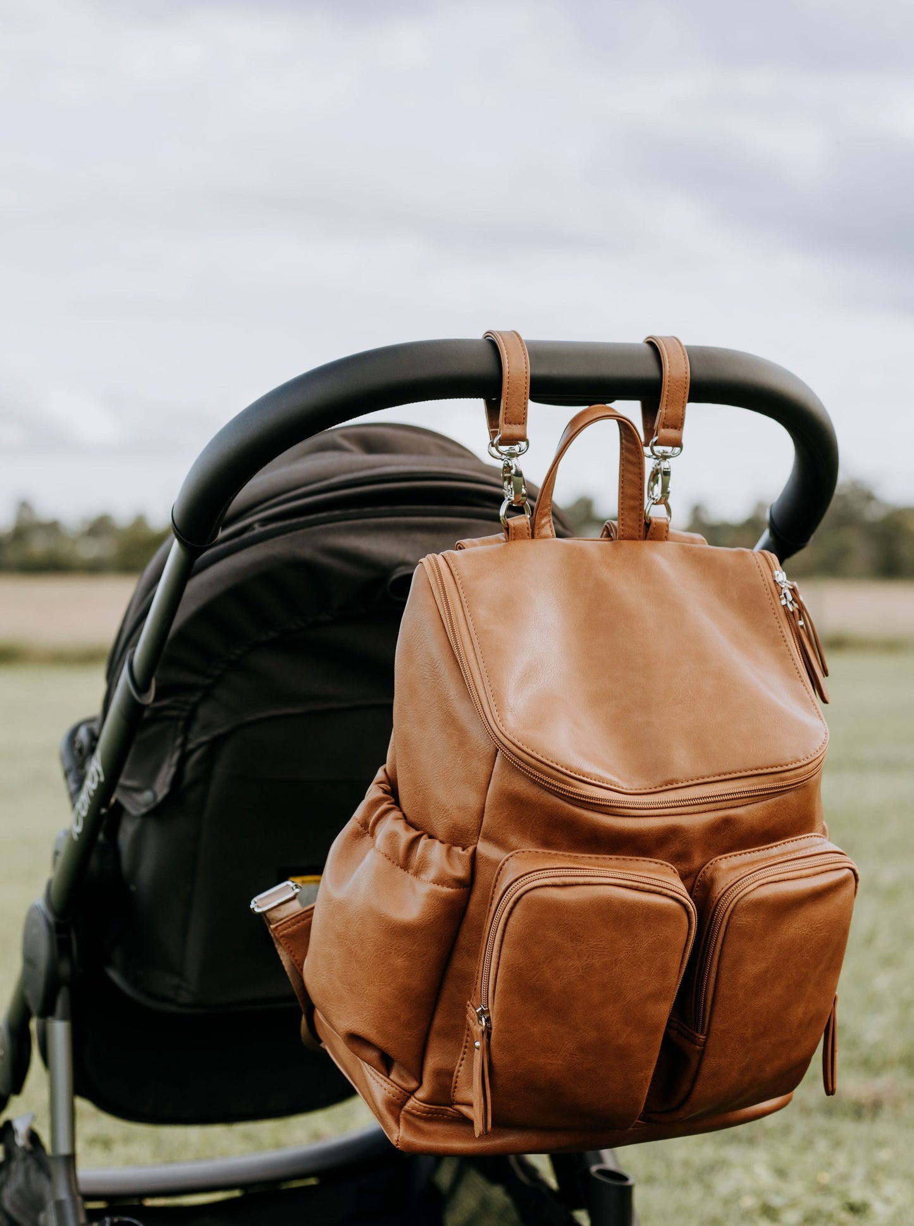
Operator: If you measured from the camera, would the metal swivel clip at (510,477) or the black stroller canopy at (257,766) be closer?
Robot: the metal swivel clip
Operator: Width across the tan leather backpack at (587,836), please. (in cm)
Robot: 30.5 centimetres
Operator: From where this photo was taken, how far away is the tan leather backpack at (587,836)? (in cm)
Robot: 99.2 centimetres
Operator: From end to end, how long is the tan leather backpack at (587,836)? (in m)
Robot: 0.503 metres
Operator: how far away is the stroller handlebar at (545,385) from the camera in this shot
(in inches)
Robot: 41.0 inches
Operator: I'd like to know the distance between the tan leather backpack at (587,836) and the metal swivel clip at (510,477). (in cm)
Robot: 23.0 centimetres
